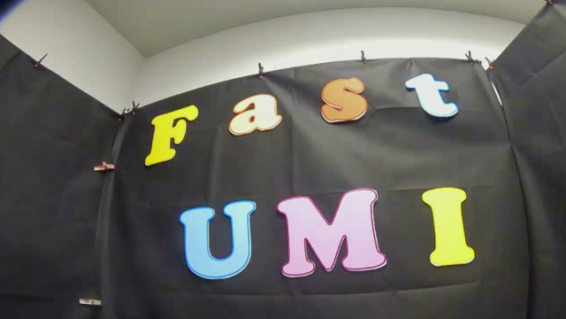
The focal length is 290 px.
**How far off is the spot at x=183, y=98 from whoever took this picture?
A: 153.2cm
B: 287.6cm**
A

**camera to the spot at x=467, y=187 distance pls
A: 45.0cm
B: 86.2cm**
B

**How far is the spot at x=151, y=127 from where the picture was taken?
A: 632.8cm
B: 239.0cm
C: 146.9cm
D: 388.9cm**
C

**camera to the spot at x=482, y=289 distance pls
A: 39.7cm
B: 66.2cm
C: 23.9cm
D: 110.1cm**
B

